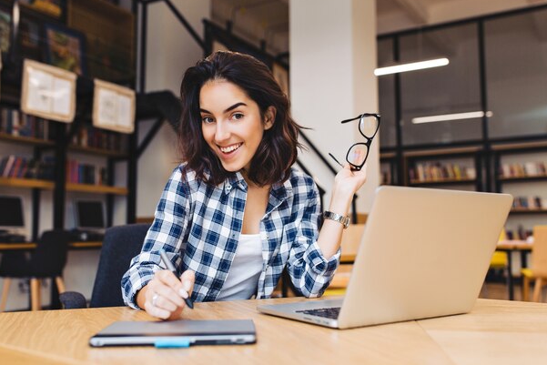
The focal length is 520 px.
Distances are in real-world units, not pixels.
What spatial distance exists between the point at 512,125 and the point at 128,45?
538 centimetres

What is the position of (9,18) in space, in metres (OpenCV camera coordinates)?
(-2.46, -1.53, 4.79)

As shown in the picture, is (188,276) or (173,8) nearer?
(188,276)

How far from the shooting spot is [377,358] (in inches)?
25.4

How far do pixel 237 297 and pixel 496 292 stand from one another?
5.75m

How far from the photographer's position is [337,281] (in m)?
3.00

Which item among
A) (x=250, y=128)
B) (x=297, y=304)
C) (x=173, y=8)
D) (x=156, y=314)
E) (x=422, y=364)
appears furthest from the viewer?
(x=173, y=8)

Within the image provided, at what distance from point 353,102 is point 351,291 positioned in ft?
14.2

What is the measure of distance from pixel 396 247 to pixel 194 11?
6.53m

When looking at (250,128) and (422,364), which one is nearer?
(422,364)

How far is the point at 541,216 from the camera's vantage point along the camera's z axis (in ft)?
25.0

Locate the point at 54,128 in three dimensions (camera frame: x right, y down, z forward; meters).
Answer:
(-2.33, -0.57, 5.47)

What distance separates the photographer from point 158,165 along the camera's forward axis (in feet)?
20.6

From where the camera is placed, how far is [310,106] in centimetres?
521

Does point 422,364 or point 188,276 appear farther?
point 188,276

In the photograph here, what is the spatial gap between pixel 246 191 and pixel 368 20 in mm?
4431

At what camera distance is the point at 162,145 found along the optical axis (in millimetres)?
6282

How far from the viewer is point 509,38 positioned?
750cm

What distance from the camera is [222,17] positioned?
8.34m

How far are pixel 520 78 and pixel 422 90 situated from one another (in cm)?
136

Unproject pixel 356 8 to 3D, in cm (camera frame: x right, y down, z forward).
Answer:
(82, -173, 513)

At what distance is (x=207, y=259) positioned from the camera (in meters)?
1.35

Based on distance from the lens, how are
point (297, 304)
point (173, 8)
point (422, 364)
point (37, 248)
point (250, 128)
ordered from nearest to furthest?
point (422, 364) → point (297, 304) → point (250, 128) → point (37, 248) → point (173, 8)
